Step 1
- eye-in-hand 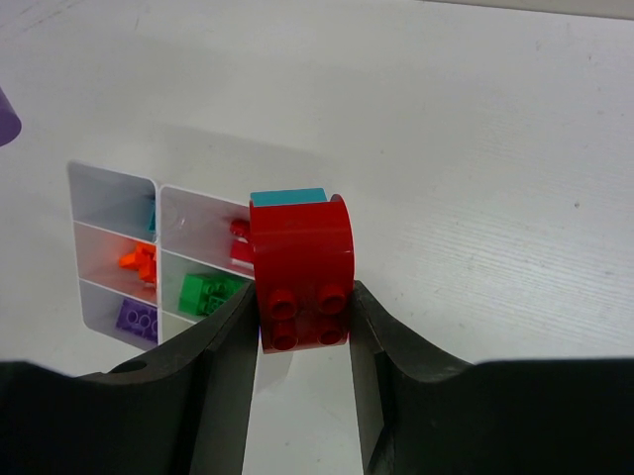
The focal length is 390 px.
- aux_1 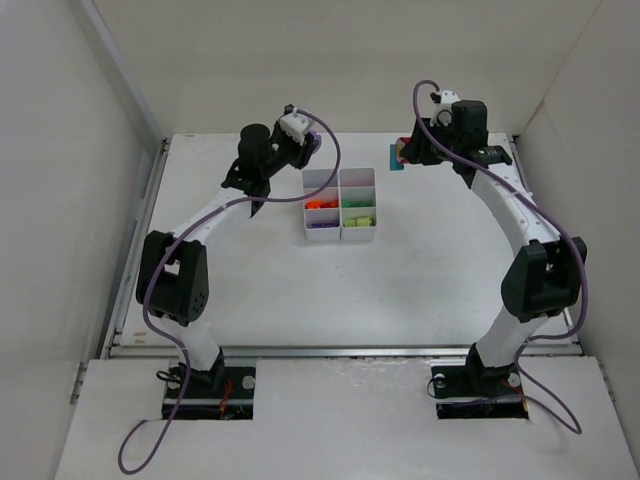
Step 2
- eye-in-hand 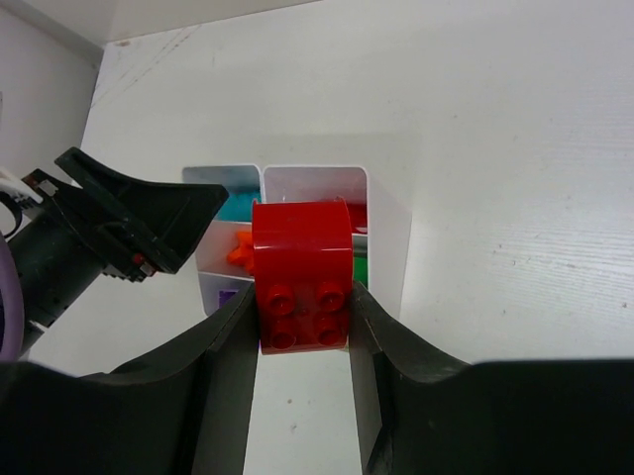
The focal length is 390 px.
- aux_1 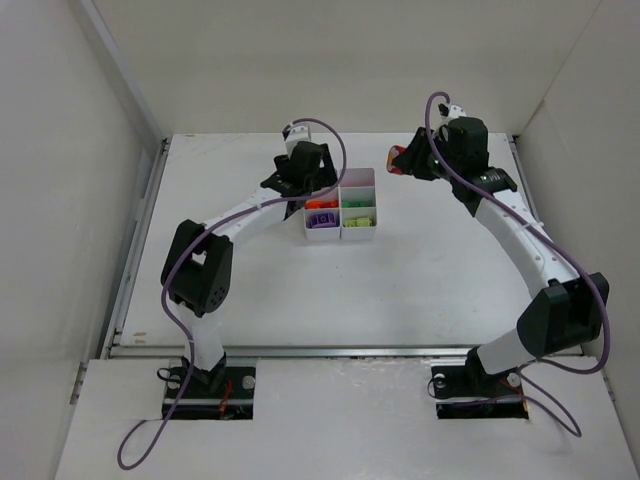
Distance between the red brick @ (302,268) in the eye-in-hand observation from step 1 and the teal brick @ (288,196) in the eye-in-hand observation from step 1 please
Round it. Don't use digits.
Three centimetres.
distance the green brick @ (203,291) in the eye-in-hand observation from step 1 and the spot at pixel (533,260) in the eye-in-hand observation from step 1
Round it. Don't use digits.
Twenty-eight centimetres.
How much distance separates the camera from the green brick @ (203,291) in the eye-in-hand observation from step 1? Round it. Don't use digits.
Thirty-four centimetres.
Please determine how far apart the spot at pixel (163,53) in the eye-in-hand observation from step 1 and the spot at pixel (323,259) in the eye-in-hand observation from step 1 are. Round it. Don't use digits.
Forty-six centimetres.
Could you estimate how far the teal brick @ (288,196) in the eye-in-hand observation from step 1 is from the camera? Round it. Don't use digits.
Fourteen centimetres.
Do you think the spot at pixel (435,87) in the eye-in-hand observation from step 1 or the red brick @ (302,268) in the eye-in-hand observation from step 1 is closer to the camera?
The red brick @ (302,268) in the eye-in-hand observation from step 1.
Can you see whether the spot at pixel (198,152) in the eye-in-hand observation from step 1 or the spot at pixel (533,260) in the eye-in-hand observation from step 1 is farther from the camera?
The spot at pixel (198,152) in the eye-in-hand observation from step 1.
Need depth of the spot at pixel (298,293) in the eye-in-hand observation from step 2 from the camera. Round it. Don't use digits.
Fourteen centimetres.
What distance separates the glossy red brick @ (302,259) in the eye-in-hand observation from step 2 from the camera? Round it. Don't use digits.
Thirteen centimetres.
